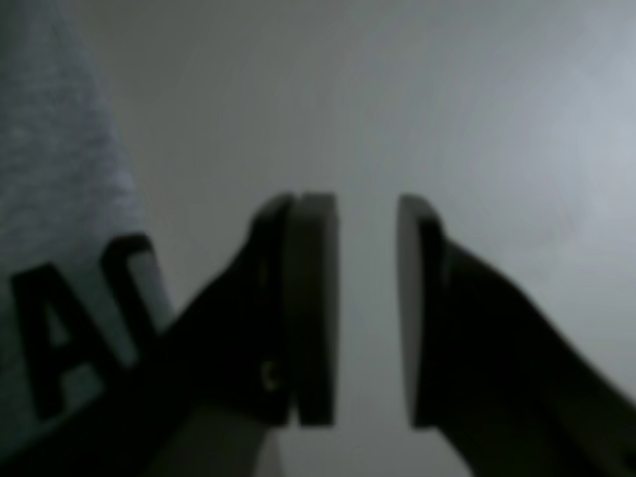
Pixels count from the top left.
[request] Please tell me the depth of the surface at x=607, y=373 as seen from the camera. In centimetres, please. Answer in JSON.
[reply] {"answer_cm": 16.5}
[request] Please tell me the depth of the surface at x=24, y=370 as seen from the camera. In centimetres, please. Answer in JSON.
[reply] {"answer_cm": 16.7}
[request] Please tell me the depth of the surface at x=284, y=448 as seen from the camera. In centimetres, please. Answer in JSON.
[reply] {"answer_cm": 16.6}
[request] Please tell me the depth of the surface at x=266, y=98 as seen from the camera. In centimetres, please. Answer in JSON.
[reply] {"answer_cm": 18.6}
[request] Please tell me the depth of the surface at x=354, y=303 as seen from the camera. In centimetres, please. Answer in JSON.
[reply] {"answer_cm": 17.3}
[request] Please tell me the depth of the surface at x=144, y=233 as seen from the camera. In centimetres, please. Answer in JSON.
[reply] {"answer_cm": 18.0}
